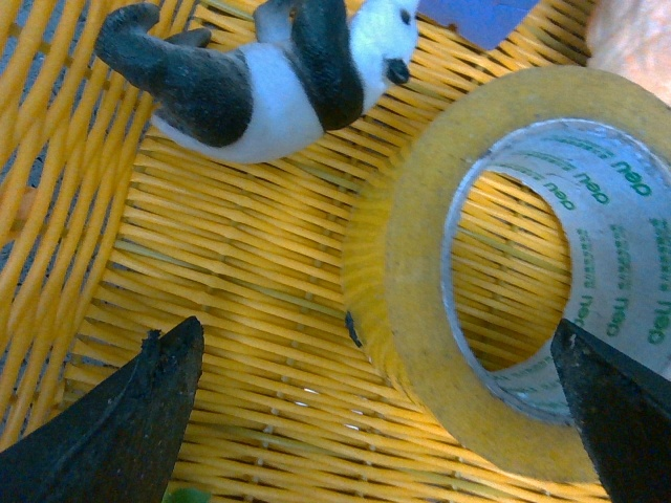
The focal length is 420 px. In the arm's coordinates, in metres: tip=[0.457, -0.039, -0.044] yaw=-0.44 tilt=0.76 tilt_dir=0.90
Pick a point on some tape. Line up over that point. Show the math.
Tape: at (579, 133)
Spot straight below the gripper: (377, 334)
Gap right in the image ≈ 0.054 m
Gap up in the image ≈ 0.054 m
Image right, in the arm's axes = (cos(yaw), sin(yaw)) = (cos(-0.44), sin(-0.44)) = (0.905, -0.426)
Image up, in the arm's axes = (-sin(yaw), cos(yaw)) = (0.426, 0.905)
Move = gap right × image right + gap up × image up = 0.054 × (0.905, -0.426) + 0.054 × (0.426, 0.905) = (0.072, 0.026) m
Goal = tip + move = (0.457, -0.039) + (0.072, 0.026) = (0.529, -0.013) m
Distance to move = √(0.072² + 0.026²) = 0.077 m
Lined up before the move (within 0.02 m)? 0.077 ≥ 0.02, so no
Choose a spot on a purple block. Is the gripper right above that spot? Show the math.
Purple block: at (483, 21)
Spot straight below the gripper: (377, 334)
Gap right in the image ≈ 0.044 m
Gap up in the image ≈ 0.109 m
Image right, in the arm's axes = (cos(yaw), sin(yaw)) = (cos(-0.44), sin(-0.44)) = (0.905, -0.426)
Image up, in the arm's axes = (-sin(yaw), cos(yaw)) = (0.426, 0.905)
Move = gap right × image right + gap up × image up = 0.044 × (0.905, -0.426) + 0.109 × (0.426, 0.905) = (0.086, 0.080) m
Goal = tip + move = (0.457, -0.039) + (0.086, 0.080) = (0.543, 0.041) m
Distance to move = √(0.086² + 0.080²) = 0.117 m
Lined up (within 0.02 m)? 0.117 ≥ 0.02, so no
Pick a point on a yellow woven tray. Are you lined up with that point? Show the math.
Yellow woven tray: at (131, 240)
Spot straight below the gripper: (377, 334)
Gap right in the image ≈ -0.067 m
Gap up in the image ≈ 0.028 m
Image right, in the arm's axes = (cos(yaw), sin(yaw)) = (cos(-0.44), sin(-0.44)) = (0.905, -0.426)
Image up, in the arm's axes = (-sin(yaw), cos(yaw)) = (0.426, 0.905)
Move = gap right × image right + gap up × image up = -0.067 × (0.905, -0.426) + 0.028 × (0.426, 0.905) = (-0.049, 0.054) m
Goal = tip + move = (0.457, -0.039) + (-0.049, 0.054) = (0.408, 0.015) m
Distance to move = √((-0.049)² + 0.054²) = 0.073 m
Lined up (within 0.02 m)? 0.073 ≥ 0.02, so no
